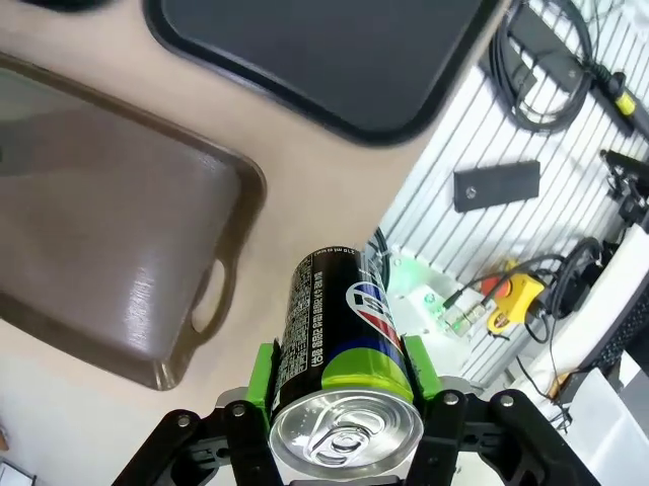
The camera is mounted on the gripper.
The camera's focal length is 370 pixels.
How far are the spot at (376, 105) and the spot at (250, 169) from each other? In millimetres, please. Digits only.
117
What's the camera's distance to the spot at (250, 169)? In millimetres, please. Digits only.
282
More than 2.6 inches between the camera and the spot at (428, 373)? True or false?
True
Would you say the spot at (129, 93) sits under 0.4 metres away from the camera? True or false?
True
